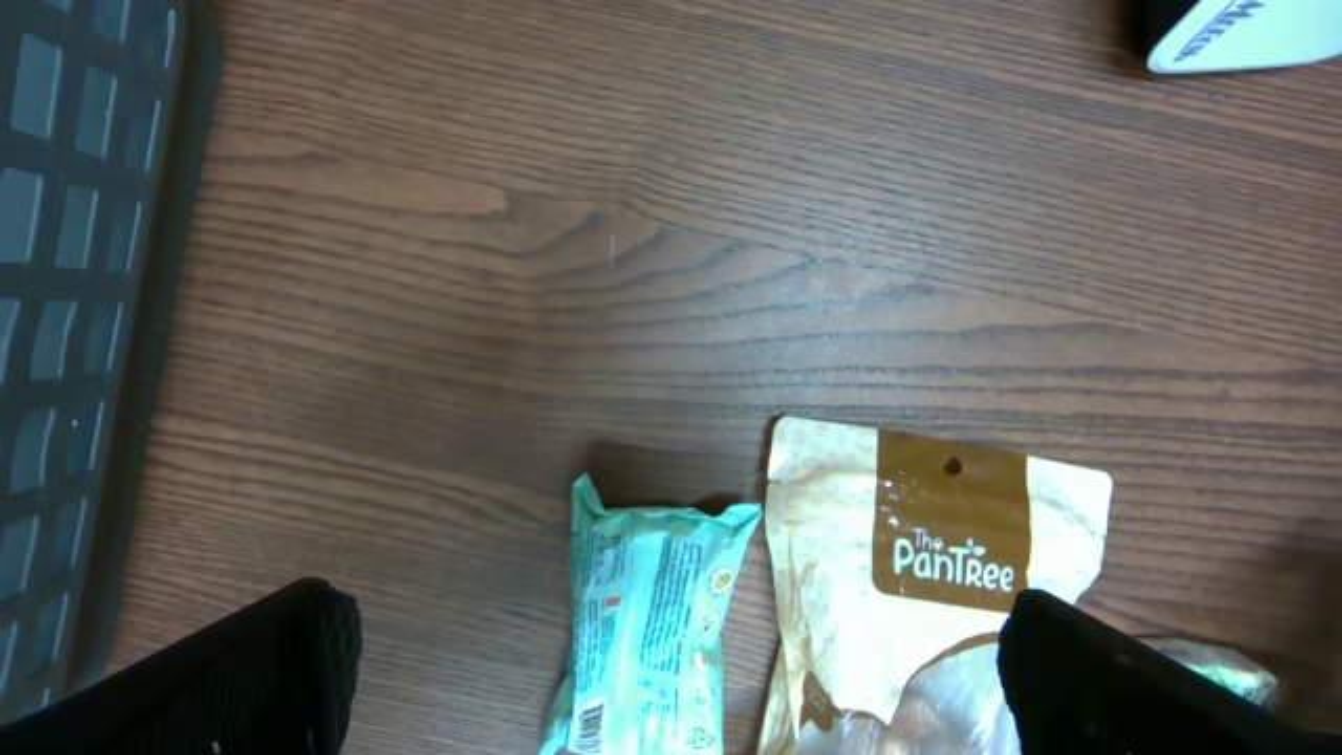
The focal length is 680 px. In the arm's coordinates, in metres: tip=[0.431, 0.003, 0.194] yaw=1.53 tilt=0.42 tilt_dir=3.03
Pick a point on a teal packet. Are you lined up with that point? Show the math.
Teal packet: at (655, 556)
Where the gripper would land: (655, 439)
Offset right in the picture ≈ 0.001 m
Offset up in the picture ≈ -0.042 m
Picture right, in the arm's axes = (cos(yaw), sin(yaw)) = (cos(1.53), sin(1.53)) = (0.041, 0.999)
Picture up, in the arm's axes = (-sin(yaw), cos(yaw)) = (-0.999, 0.041)
Move = offset right * picture right + offset up * picture up = 0.001 * (0.041, 0.999) + (-0.042) * (-0.999, 0.041) = (0.042, -0.001) m
Target = tip + move = (0.431, 0.003) + (0.042, -0.001) = (0.473, 0.002) m
Distance to move = sqrt(0.042^2 + (-0.001)^2) = 0.042 m
Lined up (within 0.02 m)? 0.042 >= 0.02, so no
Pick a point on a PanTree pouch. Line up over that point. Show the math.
PanTree pouch: at (919, 525)
Where the gripper would land: (655, 439)
Offset right in the picture ≈ 0.106 m
Offset up in the picture ≈ -0.031 m
Picture right, in the arm's axes = (cos(yaw), sin(yaw)) = (cos(1.53), sin(1.53)) = (0.041, 0.999)
Picture up, in the arm's axes = (-sin(yaw), cos(yaw)) = (-0.999, 0.041)
Move = offset right * picture right + offset up * picture up = 0.106 * (0.041, 0.999) + (-0.031) * (-0.999, 0.041) = (0.035, 0.105) m
Target = tip + move = (0.431, 0.003) + (0.035, 0.105) = (0.466, 0.108) m
Distance to move = sqrt(0.035^2 + 0.105^2) = 0.111 m
Already lined up (within 0.02 m)? 0.111 >= 0.02, so no
